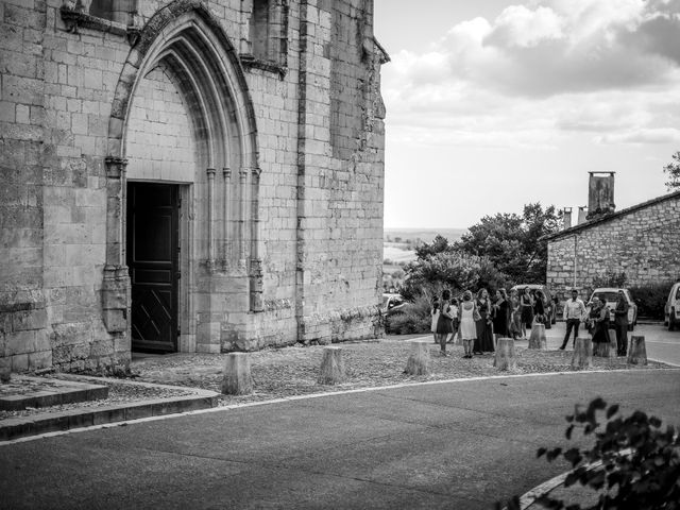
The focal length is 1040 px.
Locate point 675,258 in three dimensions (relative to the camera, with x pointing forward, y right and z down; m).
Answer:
(41.59, 13.38, 0.15)

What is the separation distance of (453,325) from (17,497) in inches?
646

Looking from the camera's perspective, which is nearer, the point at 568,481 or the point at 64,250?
the point at 568,481

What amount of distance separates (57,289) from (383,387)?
4.97 meters

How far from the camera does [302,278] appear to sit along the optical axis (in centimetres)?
2127

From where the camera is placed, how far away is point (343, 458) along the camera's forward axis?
10.6 m

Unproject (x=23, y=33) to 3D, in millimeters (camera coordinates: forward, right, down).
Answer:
(14055, -4264, -2988)

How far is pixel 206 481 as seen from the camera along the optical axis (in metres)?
9.37

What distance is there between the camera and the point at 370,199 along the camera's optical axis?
24.5 metres

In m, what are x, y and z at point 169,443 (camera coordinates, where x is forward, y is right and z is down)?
(10.88, -1.78, 1.97)

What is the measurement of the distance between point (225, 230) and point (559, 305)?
958 inches

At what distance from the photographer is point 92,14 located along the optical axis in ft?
54.7

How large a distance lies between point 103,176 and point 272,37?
6.07 meters

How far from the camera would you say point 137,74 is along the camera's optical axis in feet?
53.9

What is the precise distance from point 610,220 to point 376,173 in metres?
20.0

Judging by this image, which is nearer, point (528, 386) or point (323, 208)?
point (528, 386)

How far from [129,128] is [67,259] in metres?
2.95

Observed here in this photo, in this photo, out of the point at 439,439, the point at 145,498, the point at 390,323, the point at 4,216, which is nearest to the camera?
the point at 145,498

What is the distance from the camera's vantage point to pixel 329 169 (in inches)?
883

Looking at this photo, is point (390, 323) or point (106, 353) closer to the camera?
point (106, 353)

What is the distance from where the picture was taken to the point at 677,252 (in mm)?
41625

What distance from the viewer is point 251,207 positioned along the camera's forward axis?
1955cm

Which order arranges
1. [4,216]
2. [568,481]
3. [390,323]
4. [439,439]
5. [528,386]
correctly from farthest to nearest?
[390,323] > [528,386] > [4,216] > [439,439] > [568,481]
